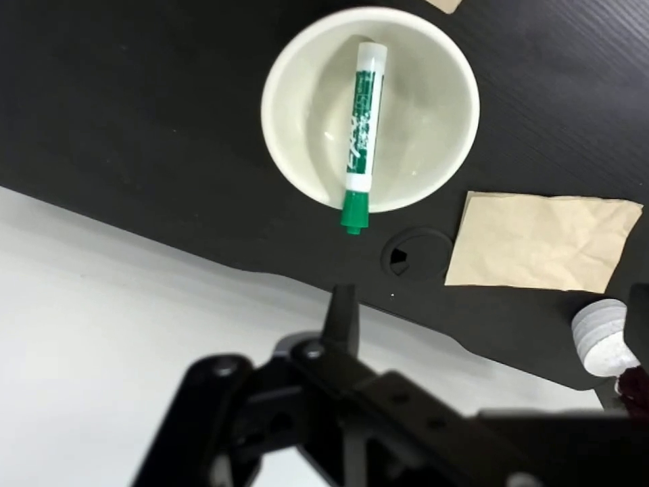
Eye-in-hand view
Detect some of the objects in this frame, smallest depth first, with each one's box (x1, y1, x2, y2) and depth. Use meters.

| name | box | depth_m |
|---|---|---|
| green marker | [341, 43, 387, 235] | 0.310 |
| white bowl | [262, 7, 479, 212] | 0.346 |
| black plastic object | [381, 228, 453, 281] | 0.456 |
| brown paper napkin | [446, 192, 642, 293] | 0.472 |
| white round container | [572, 299, 640, 377] | 0.514 |

